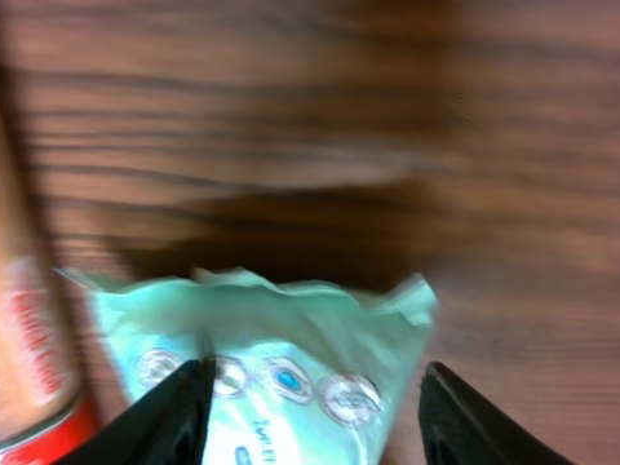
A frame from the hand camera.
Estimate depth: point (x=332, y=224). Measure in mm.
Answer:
102 millimetres
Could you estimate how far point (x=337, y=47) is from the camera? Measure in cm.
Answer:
8.1 centimetres
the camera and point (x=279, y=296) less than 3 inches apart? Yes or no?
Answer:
no
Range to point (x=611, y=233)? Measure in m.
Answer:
0.098 metres
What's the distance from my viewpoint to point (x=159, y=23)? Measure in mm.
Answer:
81 millimetres
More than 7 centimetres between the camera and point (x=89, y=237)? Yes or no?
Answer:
yes
